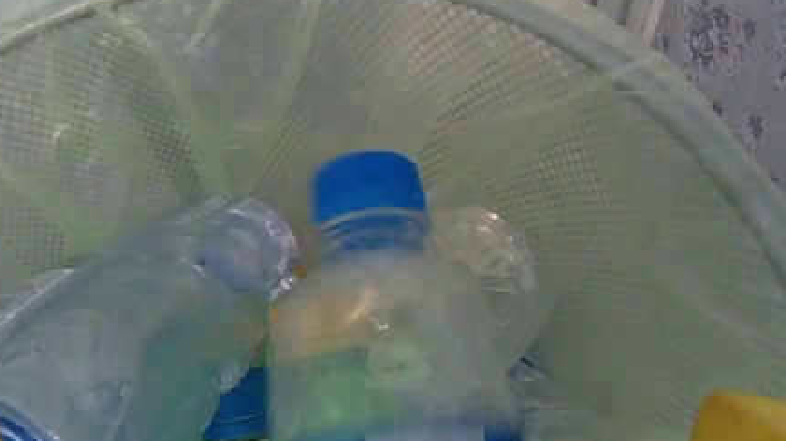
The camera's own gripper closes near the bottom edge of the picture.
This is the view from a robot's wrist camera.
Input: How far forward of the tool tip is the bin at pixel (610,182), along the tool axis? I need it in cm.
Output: Roughly 9.6 centimeters ahead of the tips.
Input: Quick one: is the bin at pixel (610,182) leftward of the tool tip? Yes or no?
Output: No
